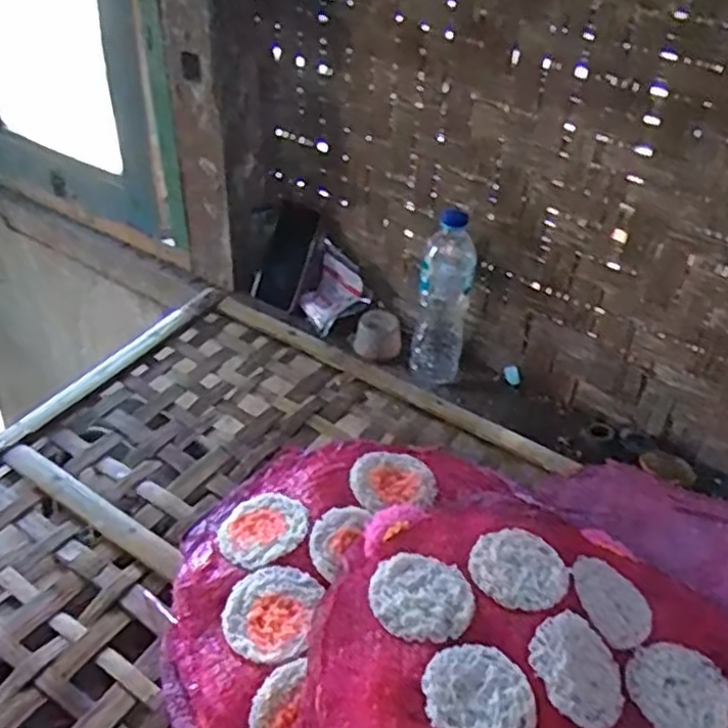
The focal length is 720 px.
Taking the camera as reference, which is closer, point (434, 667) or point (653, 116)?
point (434, 667)

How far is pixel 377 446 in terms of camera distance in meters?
0.704

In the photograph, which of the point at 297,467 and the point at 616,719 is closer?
the point at 616,719

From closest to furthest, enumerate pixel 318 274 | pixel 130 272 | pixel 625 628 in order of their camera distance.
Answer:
pixel 625 628 < pixel 318 274 < pixel 130 272

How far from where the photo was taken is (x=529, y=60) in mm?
702

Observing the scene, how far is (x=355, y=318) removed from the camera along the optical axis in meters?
0.978

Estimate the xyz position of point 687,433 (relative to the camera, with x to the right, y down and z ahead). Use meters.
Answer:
(0.364, 0.078, 0.815)

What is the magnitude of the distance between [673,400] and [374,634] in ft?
1.553

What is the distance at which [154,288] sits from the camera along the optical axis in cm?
111.2

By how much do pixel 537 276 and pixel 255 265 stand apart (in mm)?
411

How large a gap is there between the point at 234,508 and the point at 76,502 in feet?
0.451

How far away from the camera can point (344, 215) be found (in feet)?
3.217

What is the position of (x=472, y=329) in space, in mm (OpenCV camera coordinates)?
(140, -44, 930)

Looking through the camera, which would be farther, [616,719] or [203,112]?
[203,112]

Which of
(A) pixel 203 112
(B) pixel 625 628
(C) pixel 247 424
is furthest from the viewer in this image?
(A) pixel 203 112

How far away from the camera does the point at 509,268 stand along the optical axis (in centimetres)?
85.1

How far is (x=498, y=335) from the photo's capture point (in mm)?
922

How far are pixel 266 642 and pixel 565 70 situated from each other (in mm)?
570

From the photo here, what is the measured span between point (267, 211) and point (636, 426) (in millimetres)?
563

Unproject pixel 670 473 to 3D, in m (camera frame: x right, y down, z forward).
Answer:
(0.353, 0.127, 0.834)

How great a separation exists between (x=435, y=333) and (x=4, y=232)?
766mm

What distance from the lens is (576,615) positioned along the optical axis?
21.93 inches

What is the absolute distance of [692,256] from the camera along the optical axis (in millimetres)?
710
